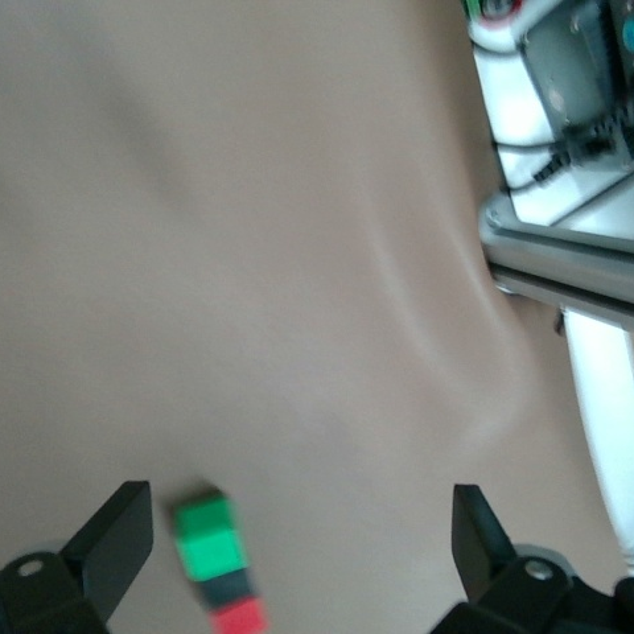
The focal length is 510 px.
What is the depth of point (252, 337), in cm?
35.8
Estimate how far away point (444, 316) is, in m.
0.406
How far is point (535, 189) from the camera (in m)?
0.405
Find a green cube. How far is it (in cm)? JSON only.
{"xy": [209, 544], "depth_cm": 33.8}
